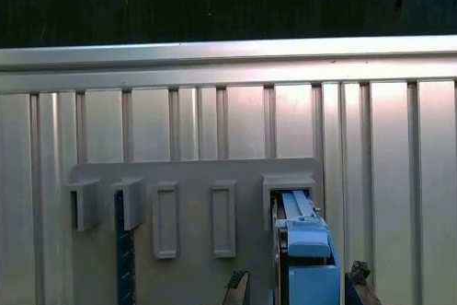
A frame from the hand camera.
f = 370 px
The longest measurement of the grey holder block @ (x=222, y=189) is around 6 cm.
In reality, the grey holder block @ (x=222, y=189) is 2 cm wide.
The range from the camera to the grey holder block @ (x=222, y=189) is 29 cm.
